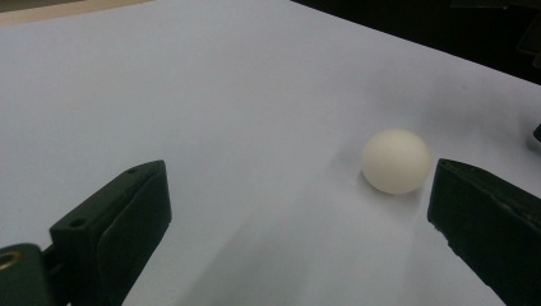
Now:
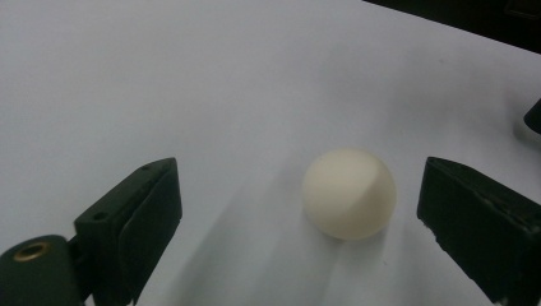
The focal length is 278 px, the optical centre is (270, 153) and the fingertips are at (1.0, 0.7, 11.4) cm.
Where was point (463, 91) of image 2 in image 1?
[483, 110]
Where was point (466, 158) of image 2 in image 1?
[486, 162]
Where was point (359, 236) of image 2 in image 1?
[404, 191]
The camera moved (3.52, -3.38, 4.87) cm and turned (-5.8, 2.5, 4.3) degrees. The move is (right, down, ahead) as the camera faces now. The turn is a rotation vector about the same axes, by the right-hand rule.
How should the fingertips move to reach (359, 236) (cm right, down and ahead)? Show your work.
Same point in image 1: (404, 191)
Lens distortion: small
Corrected for the turn = (404, 191) rotated by (5.8, -2.5, -4.3) degrees = (390, 153)
Disparity in y = 153 - 236 = -83 px
Pixels from centre = 153 - 153 = 0 px
Depth = (focal length * move down - pixels from centre * move ahead) / disparity = (278 * (-3.38) - 0 * 4.87) / (-83) = (-939.64 - 0) / (-83) = -939.64 / (-83) = 11.3 cm
Right of the camera = (x - centre x) * depth / focal length = (359 - 270) * 11.3 / 278 = 3.6 cm
Down from the camera = (y - centre y) * depth / focal length = (236 - 153) * 11.3 / 278 = 3.4 cm
Offset = (right, down, depth) - fingertips = (3.6, 3.4, 11.3) - (1.0, 0.7, 11.4) = (2.6, 2.7, -0.1) cm
Between the fingers? no
